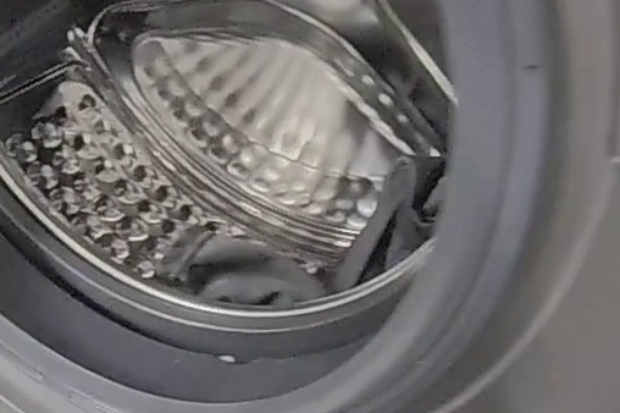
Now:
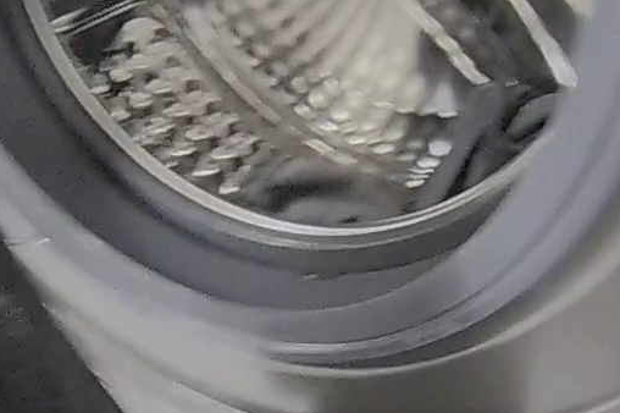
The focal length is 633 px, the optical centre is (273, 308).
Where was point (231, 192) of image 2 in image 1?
[152, 270]
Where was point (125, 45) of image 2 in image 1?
[55, 111]
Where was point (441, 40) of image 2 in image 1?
[362, 108]
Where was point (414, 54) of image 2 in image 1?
[340, 116]
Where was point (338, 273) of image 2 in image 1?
[254, 356]
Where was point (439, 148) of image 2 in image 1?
[367, 208]
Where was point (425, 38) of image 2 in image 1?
[348, 104]
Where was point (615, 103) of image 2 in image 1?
[489, 228]
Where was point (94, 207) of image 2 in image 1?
[10, 285]
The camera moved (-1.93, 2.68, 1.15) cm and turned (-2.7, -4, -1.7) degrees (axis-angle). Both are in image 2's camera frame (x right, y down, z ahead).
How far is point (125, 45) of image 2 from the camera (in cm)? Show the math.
In image 1: (55, 111)
Lens distortion: too large to triangulate
Depth by eye ≈ 51.1 cm
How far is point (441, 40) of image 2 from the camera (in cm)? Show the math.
In image 1: (362, 108)
Lens distortion: too large to triangulate
Depth by eye ≈ 44.9 cm
